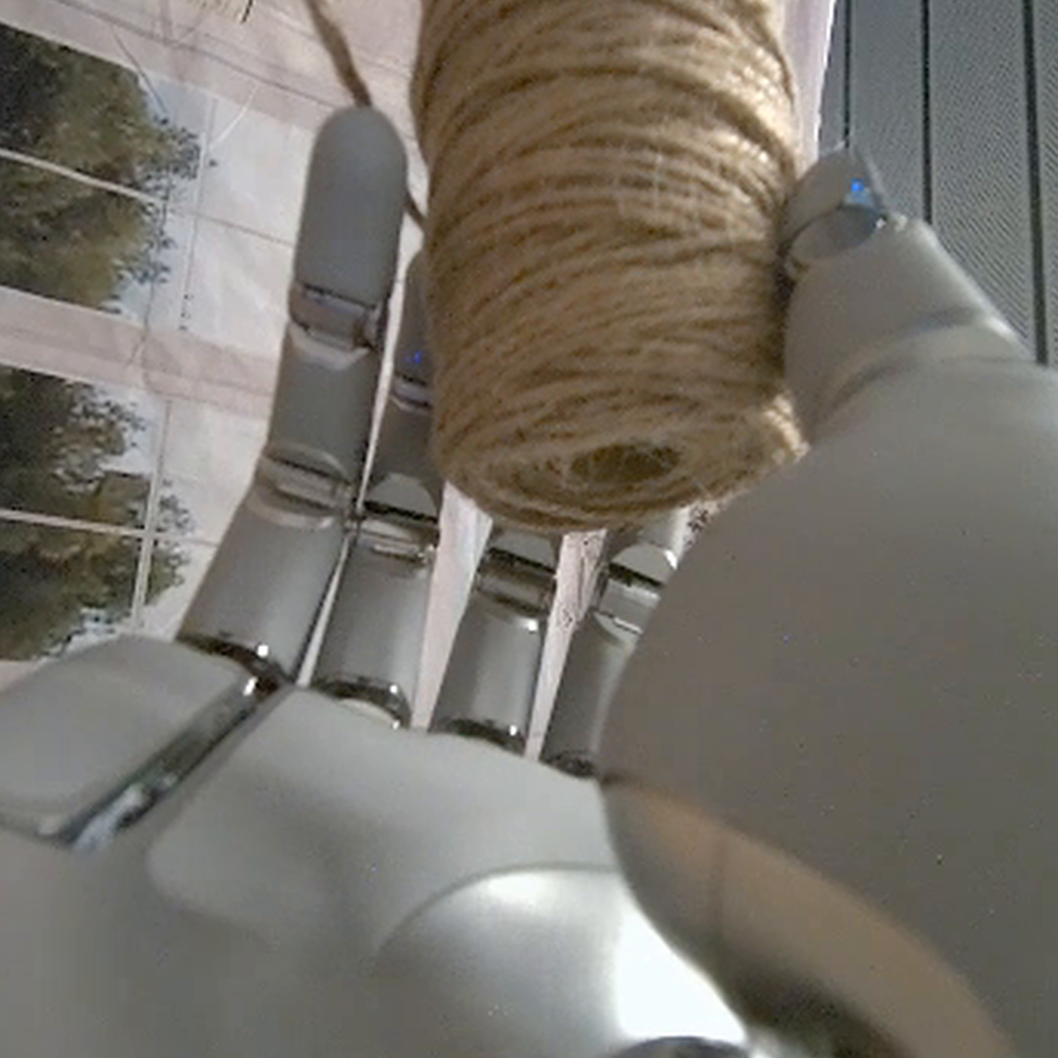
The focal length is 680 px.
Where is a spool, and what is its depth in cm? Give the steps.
Position in the image: (604, 241)
Edges: (429, 262), (788, 262)
Apparent size = 788 − 429 = 359 px
True size ≈ 5.2 cm
Distance from the camera = focal length × true size ÷ apparent size = 680 × 5.2 ÷ 359 = 9.8 cm
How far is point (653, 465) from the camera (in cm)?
10.1
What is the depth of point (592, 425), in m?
0.091
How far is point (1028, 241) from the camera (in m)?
1.162
